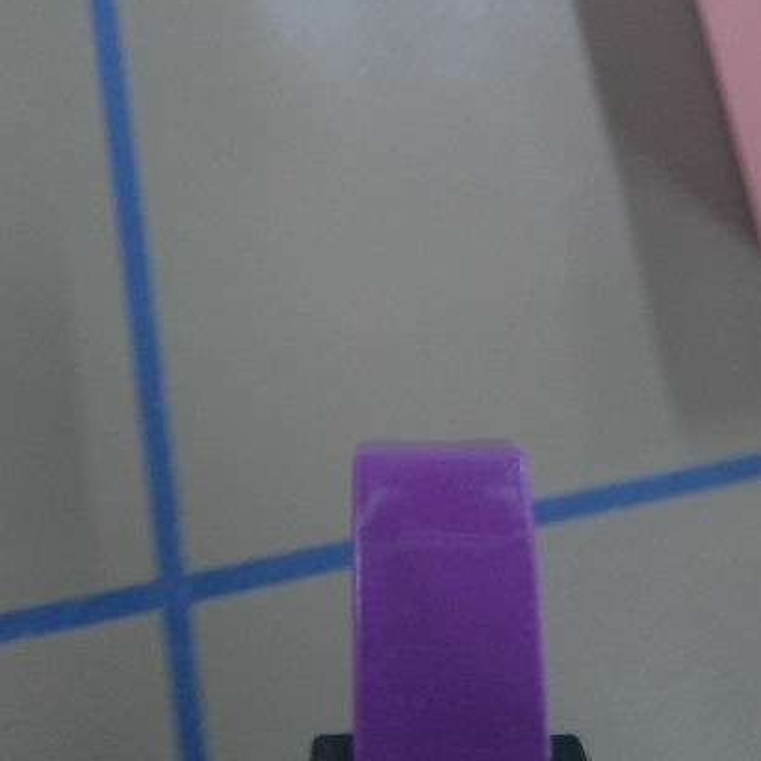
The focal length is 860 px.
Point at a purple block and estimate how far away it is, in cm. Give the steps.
Position in the image: (429, 518)
Edges: (357, 601), (537, 601)
Span in pixels = 537 - 357 = 180 px
Physical span ~ 3.0 cm
Distance from the camera = focal length * physical span / span in pixels = 860 * 3.0 / 180 = 14.3 cm
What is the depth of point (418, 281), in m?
0.34
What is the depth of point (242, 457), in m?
0.32
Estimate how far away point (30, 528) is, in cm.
30.1
